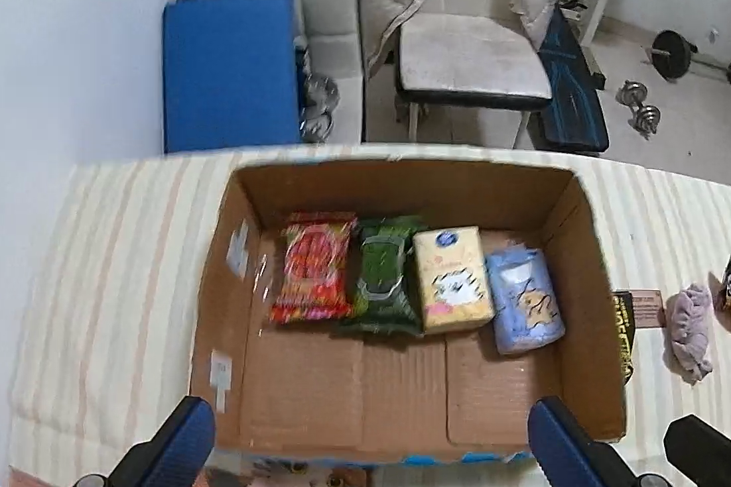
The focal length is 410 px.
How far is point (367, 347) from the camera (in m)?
0.389
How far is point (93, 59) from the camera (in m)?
0.481
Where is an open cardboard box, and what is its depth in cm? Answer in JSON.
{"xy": [597, 296], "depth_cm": 31.3}
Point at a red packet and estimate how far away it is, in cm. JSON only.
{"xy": [310, 269], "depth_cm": 37.9}
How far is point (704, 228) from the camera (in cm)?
44.0
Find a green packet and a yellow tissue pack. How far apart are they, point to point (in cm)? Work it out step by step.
Green packet: at (382, 272), depth: about 36.9 cm
Yellow tissue pack: at (448, 281), depth: about 36.3 cm
Gap across the image: about 6.0 cm
Depth gap = 36.9 - 36.3 = 0.6 cm
Total distance = sqrt(gap across the image^2 + depth gap^2) = sqrt(6.0^2 + 0.6^2) = 6.0 cm
